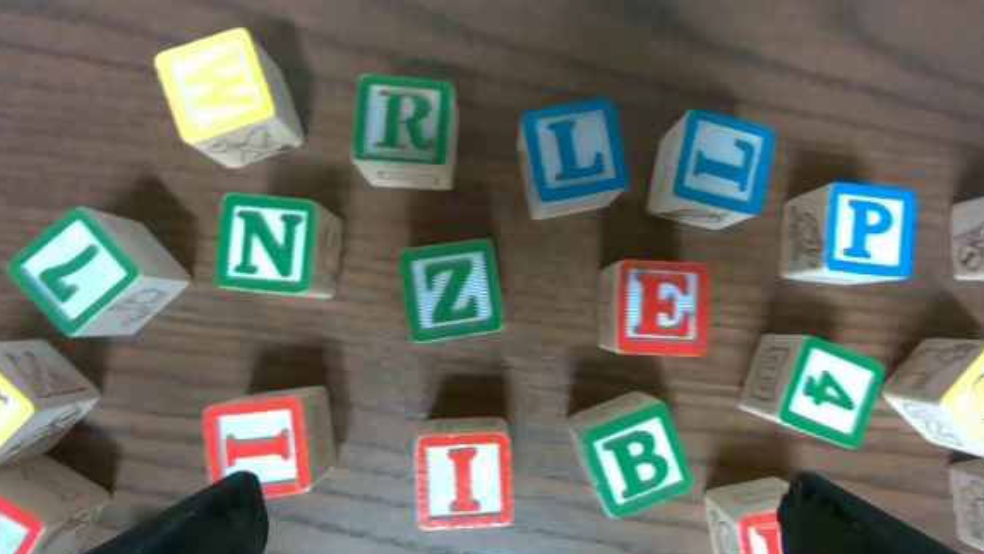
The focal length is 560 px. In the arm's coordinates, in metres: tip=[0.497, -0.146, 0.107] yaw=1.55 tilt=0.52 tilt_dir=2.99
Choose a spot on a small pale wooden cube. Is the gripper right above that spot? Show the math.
Small pale wooden cube: pixel (31, 395)
Spot straight below the gripper: (495, 430)
Offset right in the image: about -0.144 m
Offset up in the image: about 0.009 m
Image right, in the arm's axes = (cos(yaw), sin(yaw)) = (cos(1.55), sin(1.55)) = (0.021, 1.000)
Image up, in the arm's axes = (-sin(yaw), cos(yaw)) = (-1.000, 0.021)
Move = offset right * image right + offset up * image up = -0.144 * (0.021, 1.000) + 0.009 * (-1.000, 0.021) = (-0.012, -0.144) m
Goal = tip + move = (0.497, -0.146) + (-0.012, -0.144) = (0.485, -0.290) m
Length of the move = sqrt((-0.012)^2 + (-0.144)^2) = 0.144 m
Lined up (within 0.02 m)? 0.144 >= 0.02, so no
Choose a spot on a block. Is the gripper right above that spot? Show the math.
Block: pixel (227, 91)
Spot straight below the gripper: (495, 430)
Offset right in the image: about -0.086 m
Offset up in the image: about 0.105 m
Image right, in the arm's axes = (cos(yaw), sin(yaw)) = (cos(1.55), sin(1.55)) = (0.021, 1.000)
Image up, in the arm's axes = (-sin(yaw), cos(yaw)) = (-1.000, 0.021)
Move = offset right * image right + offset up * image up = -0.086 * (0.021, 1.000) + 0.105 * (-1.000, 0.021) = (-0.107, -0.084) m
Goal = tip + move = (0.497, -0.146) + (-0.107, -0.084) = (0.390, -0.230) m
Length of the move = sqrt((-0.107)^2 + (-0.084)^2) = 0.136 m
Lined up (within 0.02 m)? 0.136 >= 0.02, so no
